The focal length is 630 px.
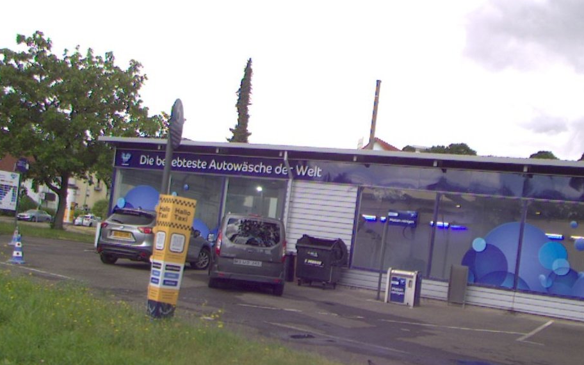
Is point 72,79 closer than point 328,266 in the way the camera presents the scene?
No

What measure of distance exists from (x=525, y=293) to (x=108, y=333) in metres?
13.4

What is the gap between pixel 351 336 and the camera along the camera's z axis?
392 inches

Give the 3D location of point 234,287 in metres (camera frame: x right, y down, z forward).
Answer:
(-1.46, 2.60, 16.18)

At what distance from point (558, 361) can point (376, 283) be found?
9.24 m

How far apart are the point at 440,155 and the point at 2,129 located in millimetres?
24574

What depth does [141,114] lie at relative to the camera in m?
36.0

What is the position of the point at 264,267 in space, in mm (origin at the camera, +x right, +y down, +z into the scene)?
(-635, 1913, 14661)

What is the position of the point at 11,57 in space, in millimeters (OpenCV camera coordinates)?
(-13488, -5661, 32604)

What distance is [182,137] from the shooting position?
805 centimetres

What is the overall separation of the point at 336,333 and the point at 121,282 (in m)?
6.07

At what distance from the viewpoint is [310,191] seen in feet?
66.4

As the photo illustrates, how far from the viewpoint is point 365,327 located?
36.6ft

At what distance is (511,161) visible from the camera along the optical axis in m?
16.6

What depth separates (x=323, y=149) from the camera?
1938cm

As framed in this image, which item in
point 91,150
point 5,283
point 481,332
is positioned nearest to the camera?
point 5,283

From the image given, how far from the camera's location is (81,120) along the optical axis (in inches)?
1267

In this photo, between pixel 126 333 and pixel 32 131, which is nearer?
pixel 126 333

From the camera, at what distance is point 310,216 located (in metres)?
20.1

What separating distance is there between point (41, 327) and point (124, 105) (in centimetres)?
3251

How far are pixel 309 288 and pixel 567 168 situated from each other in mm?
7839

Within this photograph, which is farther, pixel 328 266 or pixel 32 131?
pixel 32 131

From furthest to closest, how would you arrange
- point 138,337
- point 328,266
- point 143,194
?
point 143,194 > point 328,266 > point 138,337
